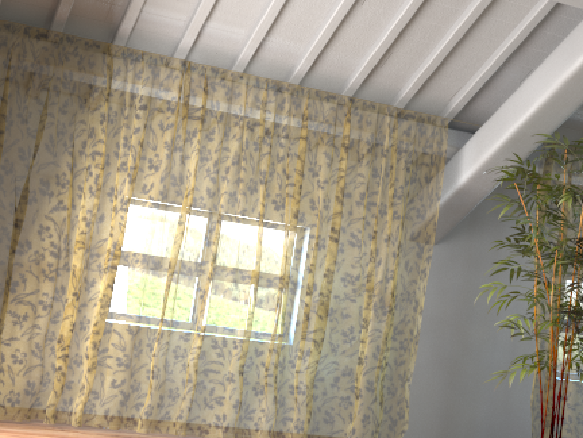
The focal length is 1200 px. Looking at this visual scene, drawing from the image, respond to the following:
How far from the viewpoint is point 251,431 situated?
14.0 m

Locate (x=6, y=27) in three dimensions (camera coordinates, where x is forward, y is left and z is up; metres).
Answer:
(16.06, 3.70, 2.50)

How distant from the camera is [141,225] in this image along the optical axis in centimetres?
1514

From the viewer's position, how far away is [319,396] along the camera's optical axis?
1392cm

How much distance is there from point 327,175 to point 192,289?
2.13 m

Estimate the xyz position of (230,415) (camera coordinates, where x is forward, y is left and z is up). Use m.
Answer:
(14.08, 0.69, -2.27)

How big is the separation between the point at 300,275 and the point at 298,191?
648 centimetres

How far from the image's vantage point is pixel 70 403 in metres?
15.0

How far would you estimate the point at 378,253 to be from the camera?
550 inches

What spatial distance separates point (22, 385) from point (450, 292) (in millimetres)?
6944

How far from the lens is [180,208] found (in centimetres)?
1509

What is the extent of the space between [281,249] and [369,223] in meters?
1.11

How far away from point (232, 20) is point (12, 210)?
27.2ft

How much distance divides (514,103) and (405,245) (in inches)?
215

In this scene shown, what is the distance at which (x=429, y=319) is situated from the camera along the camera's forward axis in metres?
9.95

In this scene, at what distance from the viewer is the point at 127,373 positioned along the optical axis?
1458 centimetres

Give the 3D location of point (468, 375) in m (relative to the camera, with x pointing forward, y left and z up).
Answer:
(10.07, -1.50, -1.32)

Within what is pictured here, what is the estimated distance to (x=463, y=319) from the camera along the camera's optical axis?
1005cm
